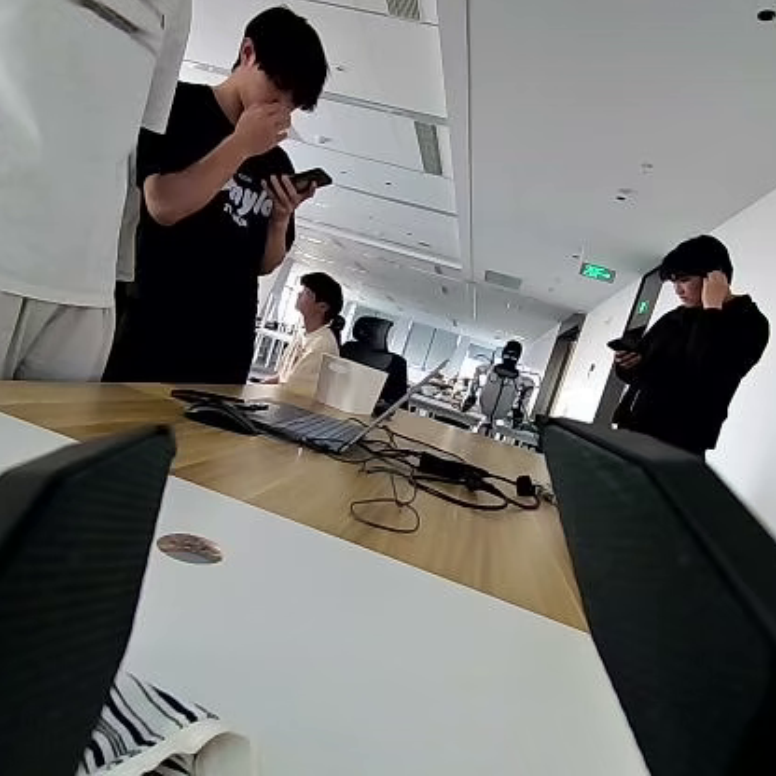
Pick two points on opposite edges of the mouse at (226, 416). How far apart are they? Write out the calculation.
True span: about 8.9 cm
Edge pixels: (190, 408), (252, 423)
Apparent span = sqrt((252 - 190)^2 + (423 - 408)^2) = 64 px
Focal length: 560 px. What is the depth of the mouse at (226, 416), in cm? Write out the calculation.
Distance from the camera = focal length * true span / apparent span = 560 * 8.9 / 64 = 77.9 cm
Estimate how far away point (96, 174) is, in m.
0.795
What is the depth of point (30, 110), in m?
0.707
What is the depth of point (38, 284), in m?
0.759
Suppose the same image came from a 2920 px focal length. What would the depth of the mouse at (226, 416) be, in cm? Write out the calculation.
Distance from the camera = focal length * true span / apparent span = 2920 * 8.9 / 64 = 406.1 cm
